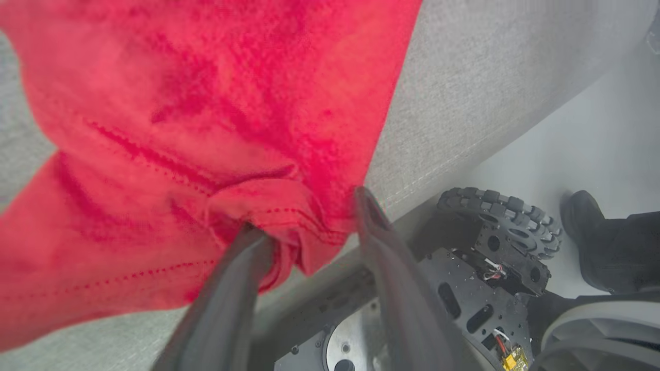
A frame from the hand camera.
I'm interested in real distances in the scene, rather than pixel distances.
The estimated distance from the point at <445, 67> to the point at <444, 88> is 0.5 inches.
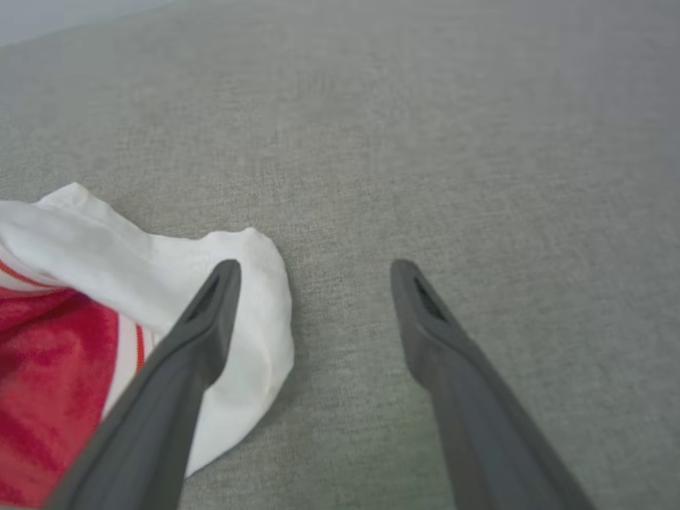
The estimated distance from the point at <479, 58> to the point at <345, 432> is 8.7 inches.
